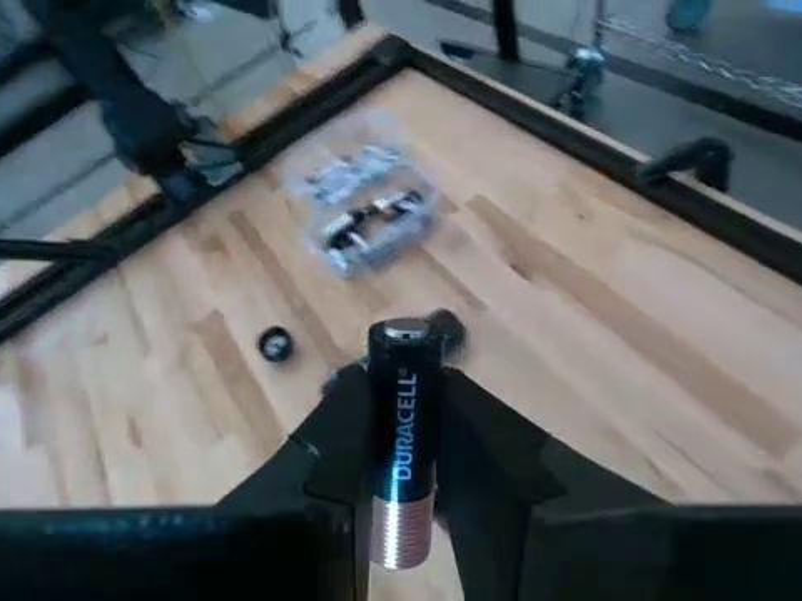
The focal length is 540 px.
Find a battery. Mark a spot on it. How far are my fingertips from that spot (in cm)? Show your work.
Where the fingertips would meet: pixel (406, 392), depth ≈ 10.9 cm
Battery: pixel (400, 451), depth ≈ 9.3 cm
Ahead = object depth - fingertip depth = 9.3 - 10.9 = -1.6 cm
Right of the fingertips ≈ -0.3 cm
Down from the fingertips ≈ 0.8 cm
Distance = √(ahead² + right² + down²) = √((-1.6)² + (-0.3)² + 0.8²) = 1.8 cm
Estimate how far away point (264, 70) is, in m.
2.535
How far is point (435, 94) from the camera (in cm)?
71.1
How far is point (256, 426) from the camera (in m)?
0.508
